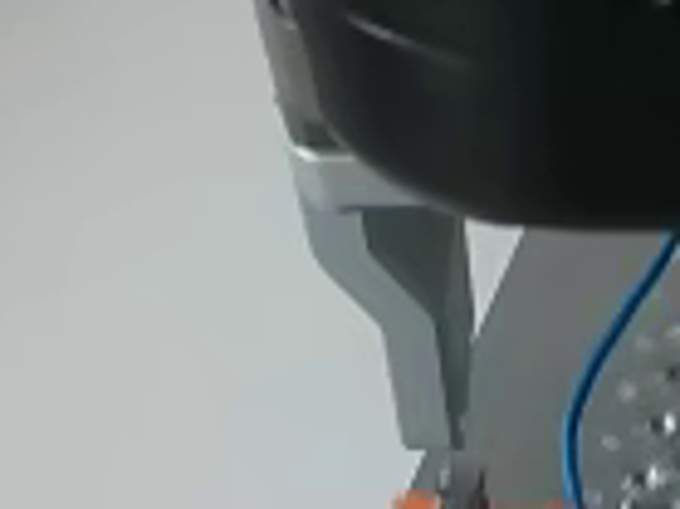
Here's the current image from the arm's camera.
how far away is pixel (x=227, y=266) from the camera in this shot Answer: Approx. 51.3 centimetres.
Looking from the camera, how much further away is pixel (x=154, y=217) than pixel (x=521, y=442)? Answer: Approx. 11.7 centimetres.
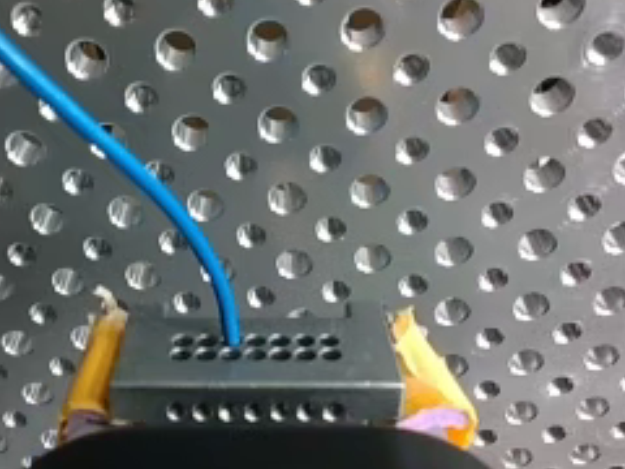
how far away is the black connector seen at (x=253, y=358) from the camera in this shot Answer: Approx. 12.5 centimetres.
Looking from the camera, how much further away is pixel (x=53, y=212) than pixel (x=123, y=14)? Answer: Approx. 2.9 centimetres.
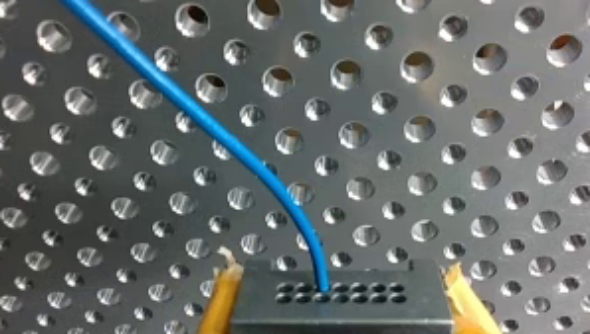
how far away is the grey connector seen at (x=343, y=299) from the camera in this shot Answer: Approx. 12.4 centimetres.
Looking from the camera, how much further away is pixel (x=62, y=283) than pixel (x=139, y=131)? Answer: Approx. 4.0 centimetres.
